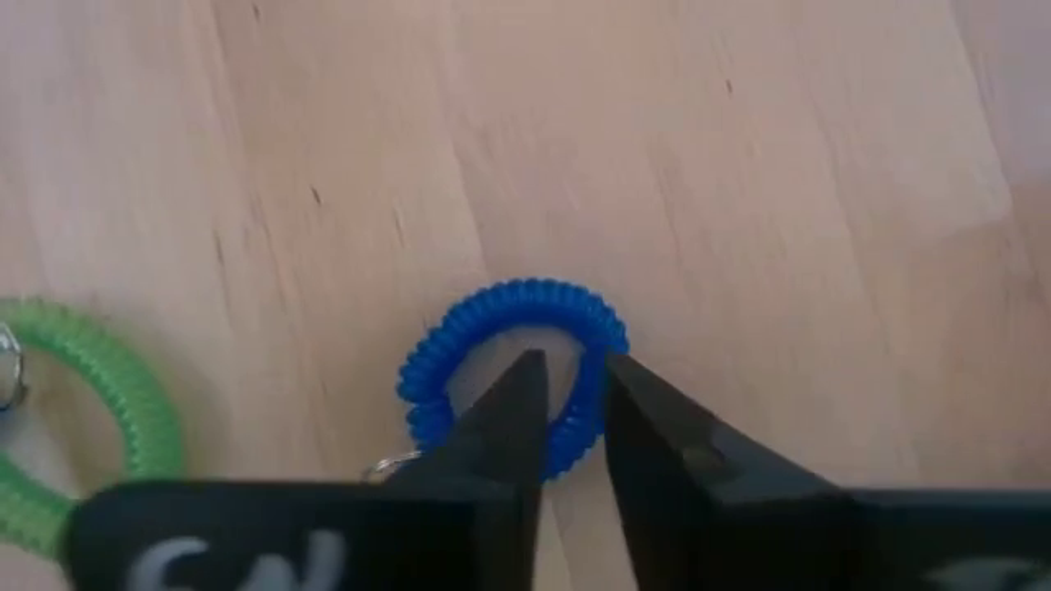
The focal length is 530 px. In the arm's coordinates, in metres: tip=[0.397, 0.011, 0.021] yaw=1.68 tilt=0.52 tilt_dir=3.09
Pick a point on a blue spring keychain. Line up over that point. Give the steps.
Blue spring keychain: at (529, 302)
Going straight down, the gripper lands at: (568, 387)
Error right in the picture ≈ -0.009 m
Error up in the picture ≈ 0.018 m
Picture right, in the arm's axes = (cos(yaw), sin(yaw)) = (cos(1.68), sin(1.68)) = (-0.109, 0.994)
Picture up, in the arm's axes = (-sin(yaw), cos(yaw)) = (-0.994, -0.109)
Move = error right * picture right + error up * picture up = -0.009 * (-0.109, 0.994) + 0.018 * (-0.994, -0.109) = (-0.017, -0.011) m
Goal = tip + move = (0.397, 0.011) + (-0.017, -0.011) = (0.380, 0.000) m
Distance to move = sqrt((-0.017)^2 + (-0.011)^2) = 0.02025 m
Lined up before the move (within 0.02 m)? 0.02025 >= 0.02, so no
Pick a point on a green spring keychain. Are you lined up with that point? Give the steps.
Green spring keychain: at (78, 421)
Going straight down, the gripper lands at: (568, 387)
Error right in the picture ≈ -0.106 m
Error up in the picture ≈ -0.007 m
Picture right, in the arm's axes = (cos(yaw), sin(yaw)) = (cos(1.68), sin(1.68)) = (-0.109, 0.994)
Picture up, in the arm's axes = (-sin(yaw), cos(yaw)) = (-0.994, -0.109)
Move = error right * picture right + error up * picture up = -0.106 * (-0.109, 0.994) + (-0.007) * (-0.994, -0.109) = (0.019, -0.105) m
Goal = tip + move = (0.397, 0.011) + (0.019, -0.105) = (0.416, -0.094) m
Distance to move = sqrt(0.019^2 + (-0.105)^2) = 0.107 m
Lined up (within 0.02 m)? 0.107 >= 0.02, so no
